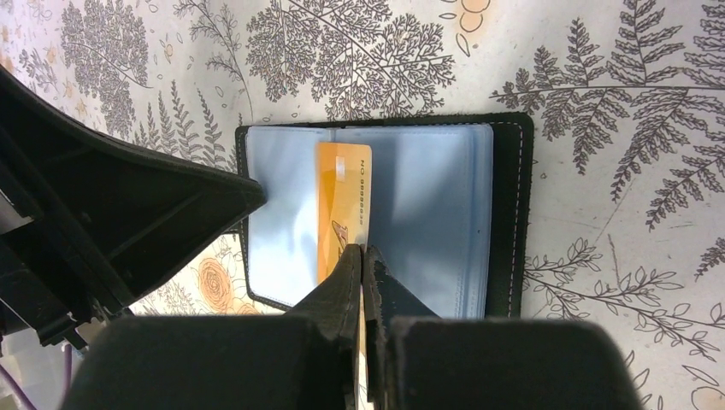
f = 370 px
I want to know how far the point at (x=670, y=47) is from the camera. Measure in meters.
around 0.103 meters
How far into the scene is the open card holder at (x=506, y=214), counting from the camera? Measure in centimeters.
around 13.0 centimeters
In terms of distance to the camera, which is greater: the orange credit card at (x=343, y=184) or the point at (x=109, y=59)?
the point at (x=109, y=59)
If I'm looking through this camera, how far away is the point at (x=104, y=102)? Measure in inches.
around 12.0 inches
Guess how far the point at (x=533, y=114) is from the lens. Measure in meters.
around 0.125 meters
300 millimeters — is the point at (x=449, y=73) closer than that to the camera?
yes
